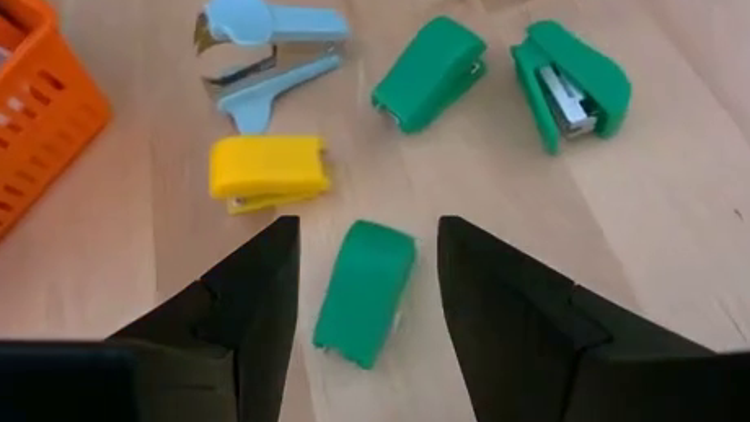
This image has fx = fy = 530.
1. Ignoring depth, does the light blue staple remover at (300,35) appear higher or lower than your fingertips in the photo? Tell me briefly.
The light blue staple remover at (300,35) is higher in the photo.
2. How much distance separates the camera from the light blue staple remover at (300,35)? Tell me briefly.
It's 18.2 centimeters away.
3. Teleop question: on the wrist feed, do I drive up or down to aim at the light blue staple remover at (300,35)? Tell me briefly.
Looks like up.
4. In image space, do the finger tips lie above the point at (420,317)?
Yes.
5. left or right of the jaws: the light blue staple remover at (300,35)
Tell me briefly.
Should be left.
